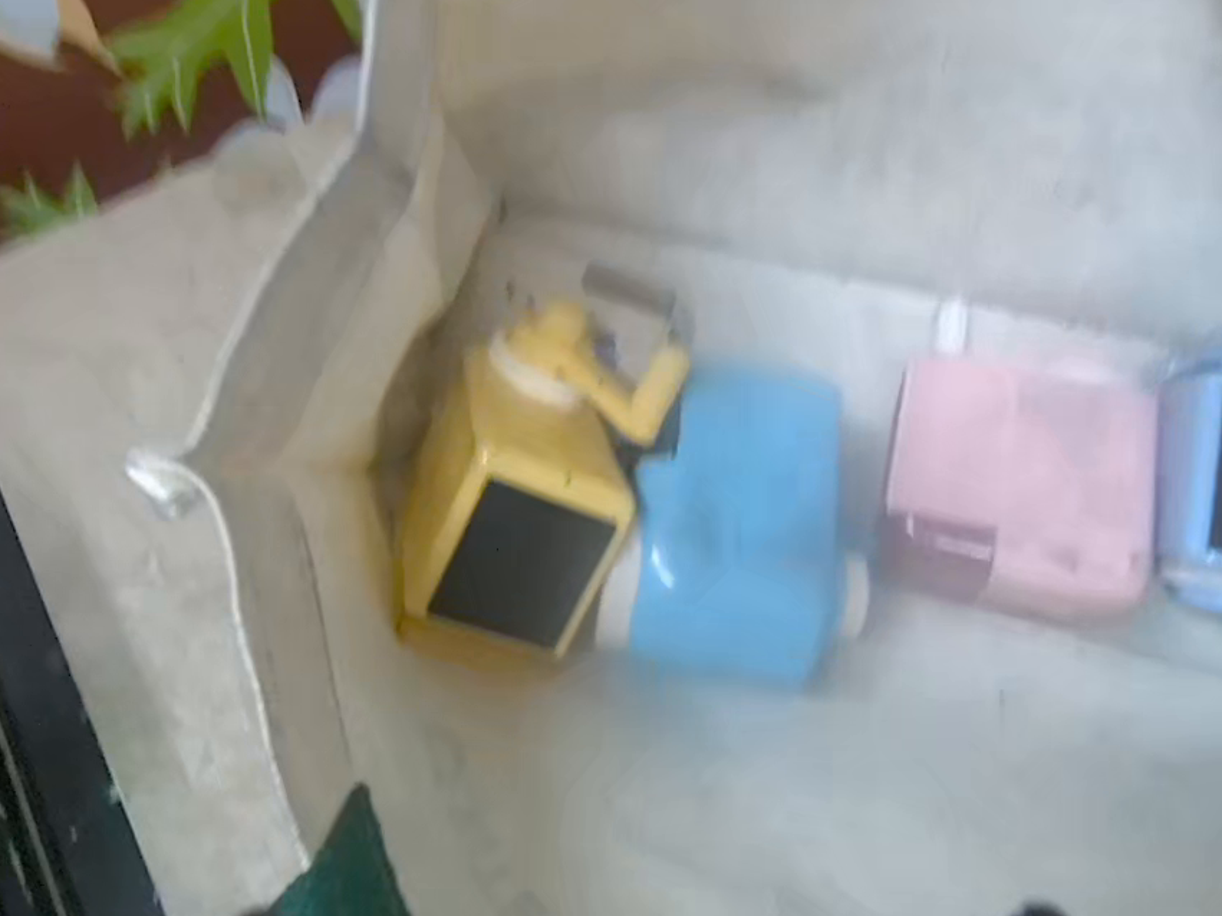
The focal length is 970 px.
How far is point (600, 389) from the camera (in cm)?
27.8
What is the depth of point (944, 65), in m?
0.289
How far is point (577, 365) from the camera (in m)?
0.284
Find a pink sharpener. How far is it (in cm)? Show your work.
Position in the image: (1017, 521)
Edges: (888, 479), (1153, 496)
Apparent span = √((1153 − 888)² + (496 − 479)²) = 266 px
Physical span ≈ 7.6 cm
Distance from the camera = focal length × physical span ÷ apparent span = 970 × 7.6 ÷ 266 = 27.7 cm
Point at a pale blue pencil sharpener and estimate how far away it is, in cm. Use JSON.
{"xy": [730, 593], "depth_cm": 26.8}
